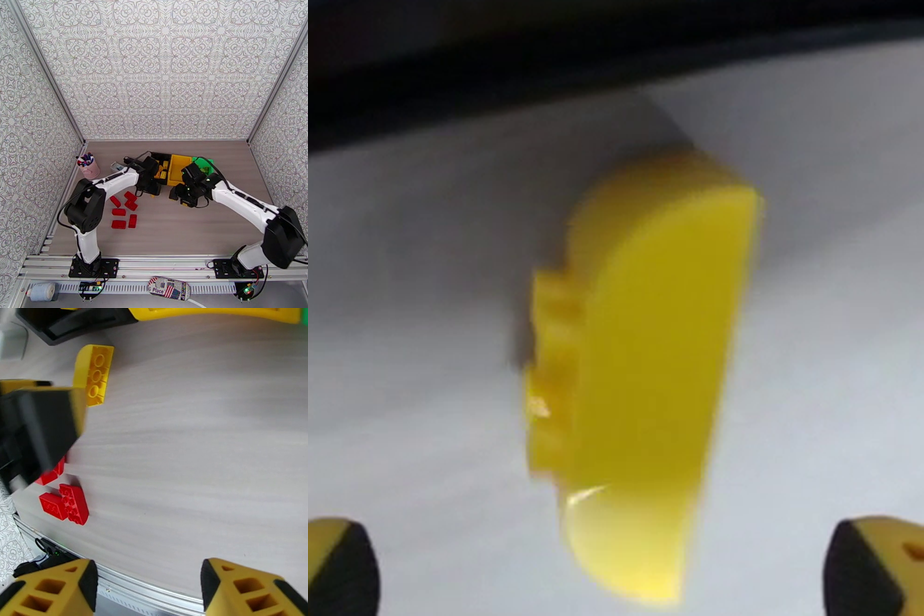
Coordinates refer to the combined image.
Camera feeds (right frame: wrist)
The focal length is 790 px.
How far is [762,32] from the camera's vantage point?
81 millimetres

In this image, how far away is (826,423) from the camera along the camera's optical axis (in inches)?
5.49

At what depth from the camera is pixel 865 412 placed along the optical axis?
14.0 cm

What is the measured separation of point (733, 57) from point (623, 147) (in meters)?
0.04

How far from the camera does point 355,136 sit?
8.0cm

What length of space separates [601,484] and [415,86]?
54mm

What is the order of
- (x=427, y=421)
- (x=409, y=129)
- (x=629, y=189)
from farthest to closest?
(x=427, y=421), (x=629, y=189), (x=409, y=129)

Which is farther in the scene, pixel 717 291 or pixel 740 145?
pixel 740 145

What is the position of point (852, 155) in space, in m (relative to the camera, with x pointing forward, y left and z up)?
(0.122, -0.039, 0.024)

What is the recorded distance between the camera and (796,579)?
0.15 m

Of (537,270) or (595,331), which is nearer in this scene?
(595,331)

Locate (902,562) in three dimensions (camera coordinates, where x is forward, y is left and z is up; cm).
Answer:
(8.0, -3.2, -3.0)

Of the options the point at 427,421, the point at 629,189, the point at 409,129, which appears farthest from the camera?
the point at 427,421

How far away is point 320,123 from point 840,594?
86 millimetres

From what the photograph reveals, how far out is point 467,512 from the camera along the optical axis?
0.440 feet

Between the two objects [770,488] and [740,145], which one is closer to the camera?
[740,145]

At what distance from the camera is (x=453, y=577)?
0.457 feet

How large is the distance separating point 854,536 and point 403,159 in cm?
8.1

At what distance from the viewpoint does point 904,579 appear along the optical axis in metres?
0.08

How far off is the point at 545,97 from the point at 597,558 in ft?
0.20

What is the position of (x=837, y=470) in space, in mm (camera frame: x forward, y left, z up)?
(144, -42, -32)

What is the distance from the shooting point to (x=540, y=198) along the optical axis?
0.12 m

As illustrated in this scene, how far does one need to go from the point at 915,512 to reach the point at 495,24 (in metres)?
0.13
